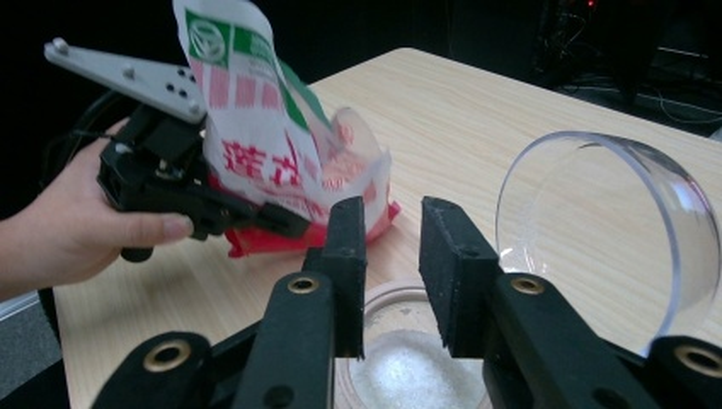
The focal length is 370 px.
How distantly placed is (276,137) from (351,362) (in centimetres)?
12.3

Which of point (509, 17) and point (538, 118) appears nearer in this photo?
point (538, 118)

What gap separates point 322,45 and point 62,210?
122.1cm

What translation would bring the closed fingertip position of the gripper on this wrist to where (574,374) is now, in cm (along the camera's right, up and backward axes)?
(2.0, -1.6, 6.3)

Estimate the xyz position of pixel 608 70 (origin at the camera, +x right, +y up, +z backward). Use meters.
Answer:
(1.088, 0.584, -1.608)

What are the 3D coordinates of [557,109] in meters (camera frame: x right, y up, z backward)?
(0.249, 0.119, -0.465)

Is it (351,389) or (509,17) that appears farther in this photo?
(509,17)

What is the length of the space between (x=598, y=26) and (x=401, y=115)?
1716 mm

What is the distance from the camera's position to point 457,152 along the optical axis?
419 millimetres

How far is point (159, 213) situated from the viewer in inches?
9.07

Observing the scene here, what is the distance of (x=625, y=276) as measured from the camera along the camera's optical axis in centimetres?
28.0

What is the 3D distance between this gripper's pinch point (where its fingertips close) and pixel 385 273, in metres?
0.20

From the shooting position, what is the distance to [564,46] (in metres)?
1.72

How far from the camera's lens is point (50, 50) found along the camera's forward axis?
0.563 ft

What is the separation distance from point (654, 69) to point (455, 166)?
1.91 metres

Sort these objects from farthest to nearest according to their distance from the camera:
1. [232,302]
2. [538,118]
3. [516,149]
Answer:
[538,118] → [516,149] → [232,302]

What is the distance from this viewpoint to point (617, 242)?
304 millimetres

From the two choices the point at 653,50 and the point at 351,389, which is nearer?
the point at 351,389

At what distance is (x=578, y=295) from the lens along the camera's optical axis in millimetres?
272

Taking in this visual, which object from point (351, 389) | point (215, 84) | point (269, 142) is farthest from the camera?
point (269, 142)

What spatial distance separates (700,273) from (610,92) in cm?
186.7

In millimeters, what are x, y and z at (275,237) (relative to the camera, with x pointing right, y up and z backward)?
(-62, -24, -268)

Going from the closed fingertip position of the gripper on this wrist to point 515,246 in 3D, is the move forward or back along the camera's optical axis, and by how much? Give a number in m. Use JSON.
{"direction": "forward", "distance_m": 0.052}

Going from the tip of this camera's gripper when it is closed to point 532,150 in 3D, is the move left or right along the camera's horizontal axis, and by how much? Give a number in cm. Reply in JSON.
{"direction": "right", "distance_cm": 5.7}

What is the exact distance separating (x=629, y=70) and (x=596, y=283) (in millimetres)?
1543

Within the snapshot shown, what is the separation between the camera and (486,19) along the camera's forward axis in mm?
1497

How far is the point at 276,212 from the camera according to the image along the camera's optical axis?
0.810 ft
